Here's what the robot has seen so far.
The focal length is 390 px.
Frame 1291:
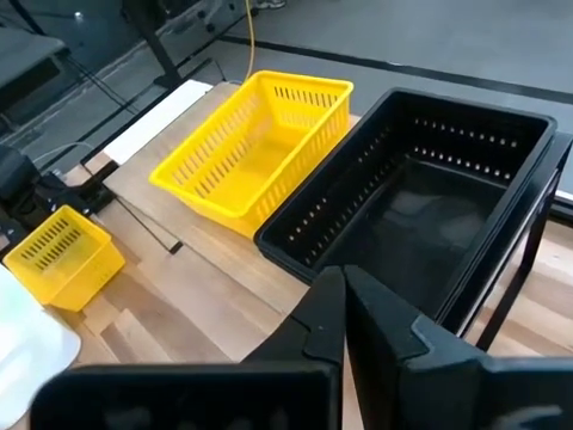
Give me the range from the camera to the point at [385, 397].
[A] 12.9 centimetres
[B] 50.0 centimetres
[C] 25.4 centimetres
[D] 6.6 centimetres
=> [D]
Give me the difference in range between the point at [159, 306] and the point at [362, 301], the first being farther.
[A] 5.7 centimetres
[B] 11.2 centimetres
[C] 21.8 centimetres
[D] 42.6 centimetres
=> [D]
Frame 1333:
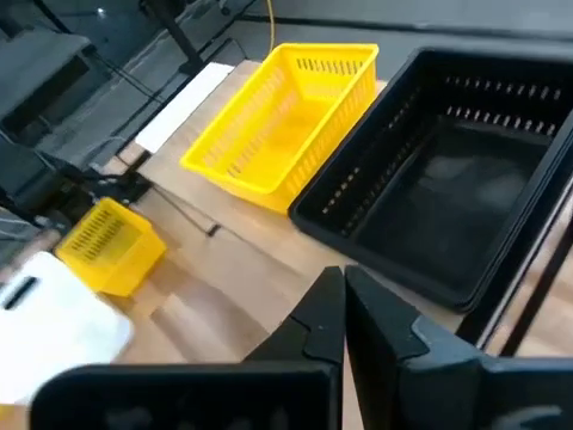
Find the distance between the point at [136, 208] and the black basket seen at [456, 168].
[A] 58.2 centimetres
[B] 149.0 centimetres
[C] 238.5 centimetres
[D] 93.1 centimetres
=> [A]
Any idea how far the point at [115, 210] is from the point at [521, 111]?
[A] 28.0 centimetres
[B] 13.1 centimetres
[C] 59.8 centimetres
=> [C]
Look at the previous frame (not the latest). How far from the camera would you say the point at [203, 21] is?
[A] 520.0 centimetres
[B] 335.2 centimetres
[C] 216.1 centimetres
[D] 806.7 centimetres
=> [B]
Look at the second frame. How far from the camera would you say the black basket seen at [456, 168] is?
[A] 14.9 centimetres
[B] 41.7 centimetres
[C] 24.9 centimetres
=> [C]
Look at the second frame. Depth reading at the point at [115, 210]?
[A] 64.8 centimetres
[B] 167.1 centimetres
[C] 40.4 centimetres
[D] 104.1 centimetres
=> [A]
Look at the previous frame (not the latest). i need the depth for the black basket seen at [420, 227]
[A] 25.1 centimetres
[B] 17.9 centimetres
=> [A]
